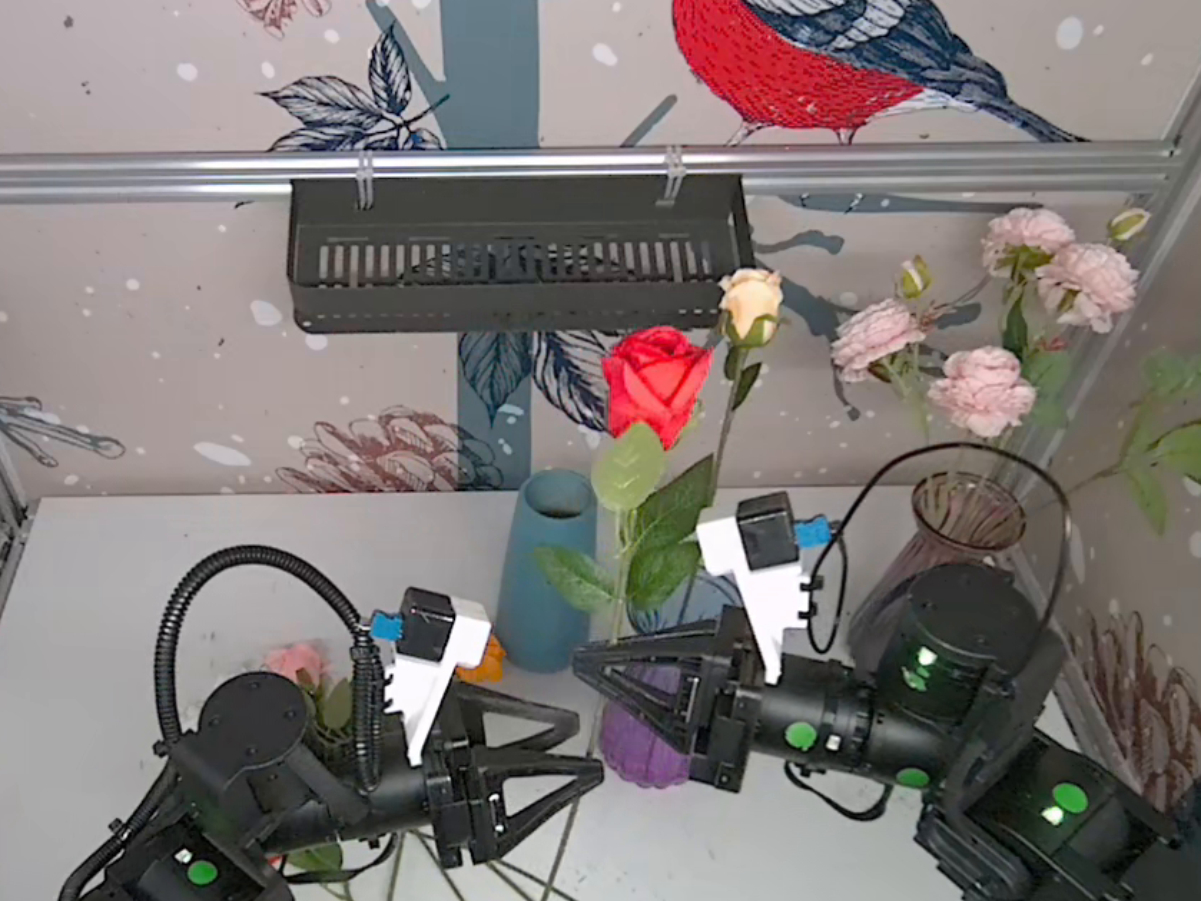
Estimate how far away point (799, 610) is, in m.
0.548
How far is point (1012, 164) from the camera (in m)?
0.956
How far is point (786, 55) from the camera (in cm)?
92.3
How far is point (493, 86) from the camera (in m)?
0.945
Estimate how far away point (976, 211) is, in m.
1.022
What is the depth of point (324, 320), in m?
0.946
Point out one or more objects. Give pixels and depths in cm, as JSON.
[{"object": "red artificial rose", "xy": [1180, 429], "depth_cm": 81.4}, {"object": "black hanging basket shelf", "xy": [473, 248], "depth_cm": 110.3}]
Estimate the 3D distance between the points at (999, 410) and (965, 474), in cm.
11.0
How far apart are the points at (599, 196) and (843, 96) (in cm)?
23.7
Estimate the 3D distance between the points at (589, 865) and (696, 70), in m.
0.723
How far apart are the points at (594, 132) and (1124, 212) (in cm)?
46.8
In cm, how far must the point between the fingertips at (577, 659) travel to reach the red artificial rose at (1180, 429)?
56.7
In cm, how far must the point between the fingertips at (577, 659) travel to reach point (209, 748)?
21.1
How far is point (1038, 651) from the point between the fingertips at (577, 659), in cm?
23.2
